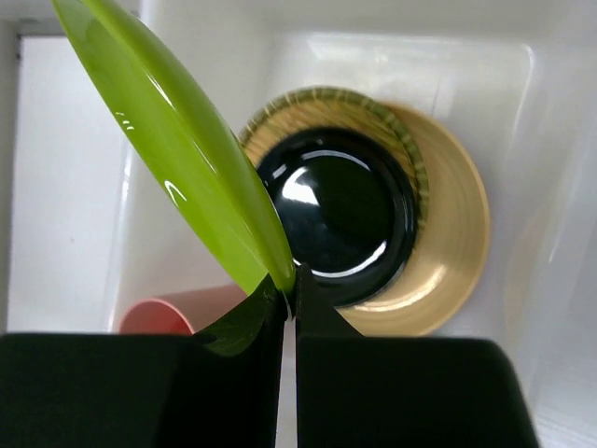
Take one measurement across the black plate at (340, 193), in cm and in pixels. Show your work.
Real size ≈ 13.8 cm
Edges: (313, 129), (380, 289)
Size in pixels = √((380 − 313)² + (289 − 129)²) = 173 px
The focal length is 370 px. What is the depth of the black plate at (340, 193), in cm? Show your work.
Depth = focal length × real size ÷ size in pixels = 370 × 13.8 ÷ 173 = 29.5 cm
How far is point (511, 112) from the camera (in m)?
0.28
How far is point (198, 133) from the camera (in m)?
0.10
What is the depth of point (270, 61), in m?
0.36
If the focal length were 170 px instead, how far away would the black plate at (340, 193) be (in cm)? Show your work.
Depth = focal length × real size ÷ size in pixels = 170 × 13.8 ÷ 173 = 13.6 cm
